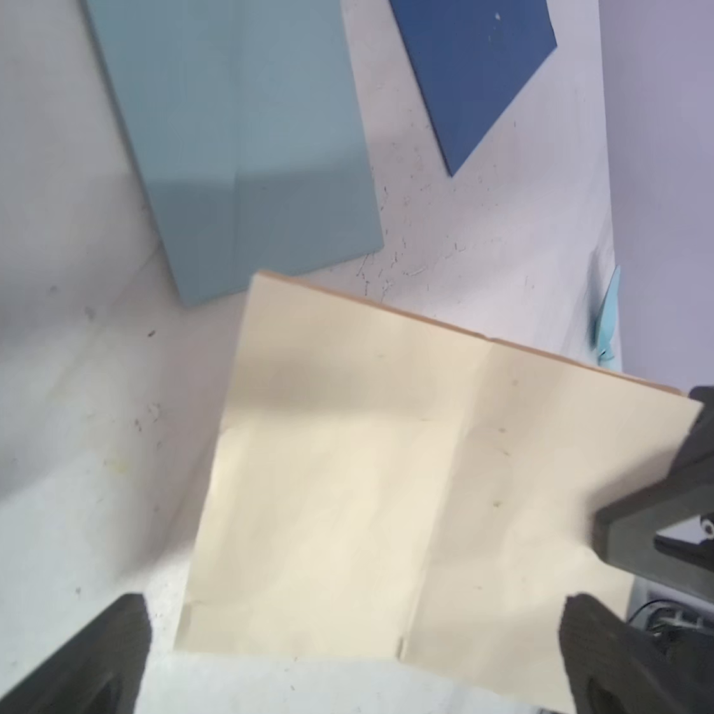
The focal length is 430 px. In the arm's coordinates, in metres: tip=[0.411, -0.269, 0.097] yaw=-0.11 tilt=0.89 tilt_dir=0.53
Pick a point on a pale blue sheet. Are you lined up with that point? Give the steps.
Pale blue sheet: at (228, 75)
Where the gripper would land if lowered straight down: (255, 560)
Offset right in the image ≈ 0.005 m (measured in the arm's xy plane; from this camera angle, the point appears left of the landing spot)
Offset up in the image ≈ 0.152 m
Image right, in the arm's axes = (cos(yaw), sin(yaw)) = (cos(-0.11), sin(-0.11)) = (0.994, -0.110)
Image up, in the arm's axes = (-sin(yaw), cos(yaw)) = (0.110, 0.994)
Move = offset right * image right + offset up * image up = 0.005 * (0.994, -0.110) + 0.152 * (0.110, 0.994) = (0.022, 0.151) m
Goal = tip + move = (0.411, -0.269) + (0.022, 0.151) = (0.433, -0.118) m
Length of the move = sqrt(0.022^2 + 0.151^2) = 0.153 m
Lined up (within 0.02 m)? 0.153 >= 0.02, so no
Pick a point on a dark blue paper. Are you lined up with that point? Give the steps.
Dark blue paper: at (479, 46)
Where the gripper would land if lowered straight down: (255, 560)
Offset right in the image ≈ 0.182 m
Offset up in the image ≈ 0.255 m
Image right, in the arm's axes = (cos(yaw), sin(yaw)) = (cos(-0.11), sin(-0.11)) = (0.994, -0.110)
Image up, in the arm's axes = (-sin(yaw), cos(yaw)) = (0.110, 0.994)
Move = offset right * image right + offset up * image up = 0.182 * (0.994, -0.110) + 0.255 * (0.110, 0.994) = (0.209, 0.233) m
Goal = tip + move = (0.411, -0.269) + (0.209, 0.233) = (0.620, -0.036) m
Length of the move = sqrt(0.209^2 + 0.233^2) = 0.313 m
Lined up (within 0.02 m)? 0.313 >= 0.02, so no
